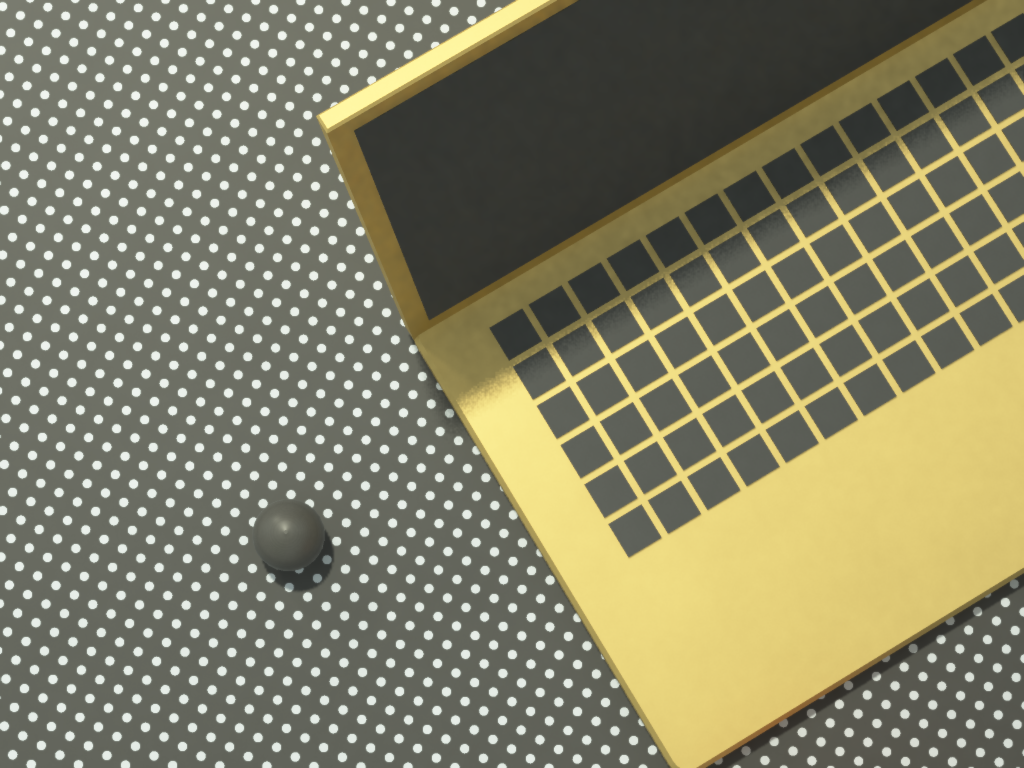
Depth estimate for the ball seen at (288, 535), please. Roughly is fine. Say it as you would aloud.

one hundred two centimetres

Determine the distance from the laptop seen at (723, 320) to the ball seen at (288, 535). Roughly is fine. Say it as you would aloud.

twenty centimetres

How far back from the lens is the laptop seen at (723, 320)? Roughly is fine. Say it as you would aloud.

one hundred five centimetres

